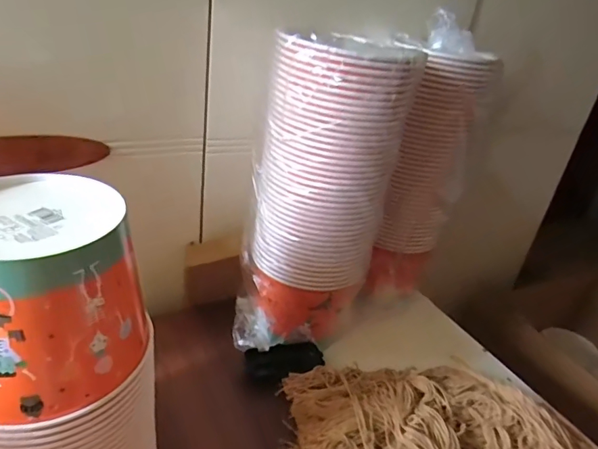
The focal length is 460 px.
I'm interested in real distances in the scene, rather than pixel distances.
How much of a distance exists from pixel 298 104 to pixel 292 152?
0.060m

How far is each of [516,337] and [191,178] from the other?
2.743 ft

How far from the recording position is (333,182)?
53.2 centimetres

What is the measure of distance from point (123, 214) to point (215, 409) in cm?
32.4

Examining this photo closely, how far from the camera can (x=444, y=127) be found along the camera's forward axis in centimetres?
64.5

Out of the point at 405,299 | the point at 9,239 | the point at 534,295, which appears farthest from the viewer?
the point at 534,295

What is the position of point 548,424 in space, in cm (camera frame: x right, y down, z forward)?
(31.1, 24.8, 56.8)

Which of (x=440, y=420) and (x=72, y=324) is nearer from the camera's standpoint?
(x=72, y=324)

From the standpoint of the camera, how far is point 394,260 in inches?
28.87

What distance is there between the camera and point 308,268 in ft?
1.954

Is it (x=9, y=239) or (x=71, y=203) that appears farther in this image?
(x=71, y=203)

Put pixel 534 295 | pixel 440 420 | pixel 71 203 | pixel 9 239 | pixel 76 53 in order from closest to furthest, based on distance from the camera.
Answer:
pixel 9 239 < pixel 71 203 < pixel 440 420 < pixel 76 53 < pixel 534 295

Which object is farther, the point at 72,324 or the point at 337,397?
the point at 337,397

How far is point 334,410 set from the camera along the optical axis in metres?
0.561

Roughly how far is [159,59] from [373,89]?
25.75 inches

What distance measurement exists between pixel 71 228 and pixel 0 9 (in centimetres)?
79.4

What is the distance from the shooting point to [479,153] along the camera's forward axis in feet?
6.212

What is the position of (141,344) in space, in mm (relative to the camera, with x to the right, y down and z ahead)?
(-140, 106, 405)

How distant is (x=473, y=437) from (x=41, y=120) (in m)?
0.988

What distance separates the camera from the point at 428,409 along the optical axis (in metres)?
0.557

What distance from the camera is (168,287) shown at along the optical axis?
74.3 cm

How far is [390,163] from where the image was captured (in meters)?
0.560

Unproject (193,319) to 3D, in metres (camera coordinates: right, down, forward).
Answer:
(-0.169, 0.152, 0.731)
